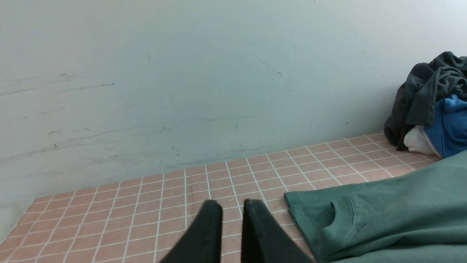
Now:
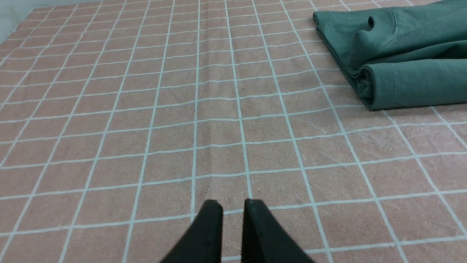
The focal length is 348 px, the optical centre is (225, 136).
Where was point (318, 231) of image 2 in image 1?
out of view
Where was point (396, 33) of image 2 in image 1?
[355, 222]
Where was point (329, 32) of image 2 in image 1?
[299, 216]
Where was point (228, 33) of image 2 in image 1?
hidden
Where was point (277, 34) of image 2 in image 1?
hidden
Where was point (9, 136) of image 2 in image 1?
out of view
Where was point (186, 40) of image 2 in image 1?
[175, 229]
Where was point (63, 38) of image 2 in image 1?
[61, 232]
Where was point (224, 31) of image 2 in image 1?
hidden
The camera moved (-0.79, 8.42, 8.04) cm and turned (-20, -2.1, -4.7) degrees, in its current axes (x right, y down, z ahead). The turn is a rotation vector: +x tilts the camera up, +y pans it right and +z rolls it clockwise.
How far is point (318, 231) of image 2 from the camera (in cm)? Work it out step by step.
In image 1: out of view, so can't triangulate
Estimated depth: about 25.7 cm
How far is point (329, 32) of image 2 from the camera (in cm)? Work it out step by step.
In image 1: (299, 216)
Lens distortion: small
Corrected for the turn = (299, 216) rotated by (20, 2.1, 4.7) degrees = (309, 99)
Disparity in y = 99 - 32 = 67 px
Pixels from centre = 99 - 136 = -37 px
Depth = (focal length * move down - pixels from centre * move ahead) / disparity = (348 * 8.42 - (-37) * 8.04) / 67 = (2930.16 - (-297.48)) / 67 = 3227.64 / 67 = 48.2 cm
